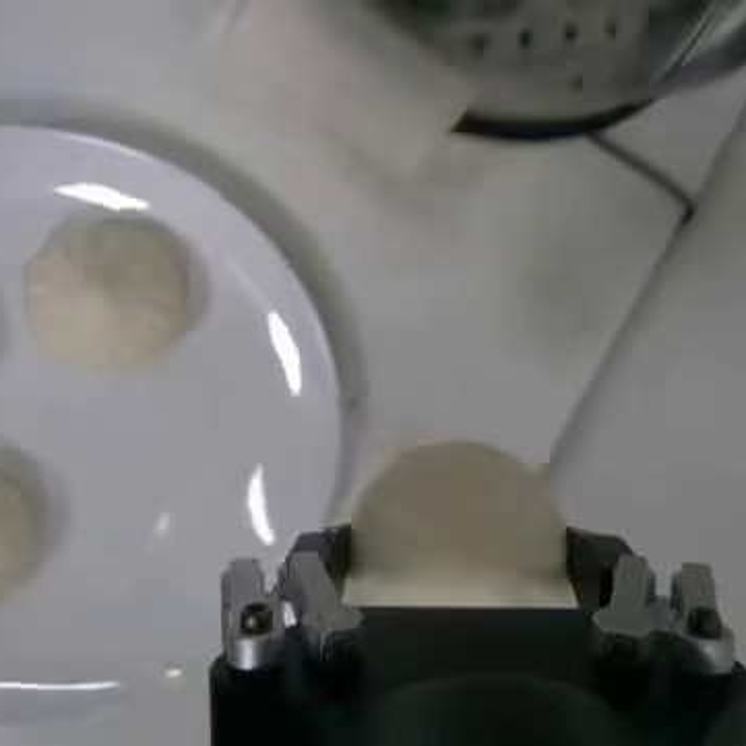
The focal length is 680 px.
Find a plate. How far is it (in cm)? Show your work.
Pixel: (180, 455)
Endpoints: (49, 131), (49, 716)
Span in the image = 716 - 131 = 585 px
True span: about 34.3 cm
Depth = focal length * true span / span in the image = 680 * 34.3 / 585 = 39.9 cm
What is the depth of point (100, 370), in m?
0.400
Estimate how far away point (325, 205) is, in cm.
44.8
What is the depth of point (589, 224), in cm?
52.2
